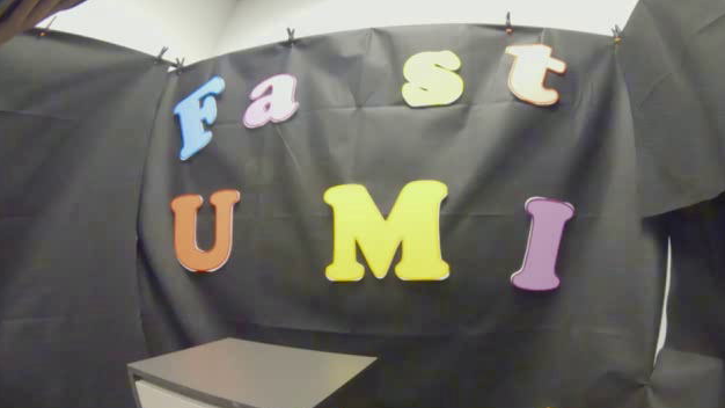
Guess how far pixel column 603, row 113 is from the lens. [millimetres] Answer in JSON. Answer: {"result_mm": 906}
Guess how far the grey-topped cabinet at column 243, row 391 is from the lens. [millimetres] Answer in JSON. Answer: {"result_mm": 454}
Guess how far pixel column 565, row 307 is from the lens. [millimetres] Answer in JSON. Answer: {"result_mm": 847}
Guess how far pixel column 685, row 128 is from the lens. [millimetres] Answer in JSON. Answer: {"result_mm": 584}
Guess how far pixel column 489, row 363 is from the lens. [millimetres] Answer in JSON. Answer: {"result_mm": 877}
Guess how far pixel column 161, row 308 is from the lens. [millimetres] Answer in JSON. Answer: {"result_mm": 1224}
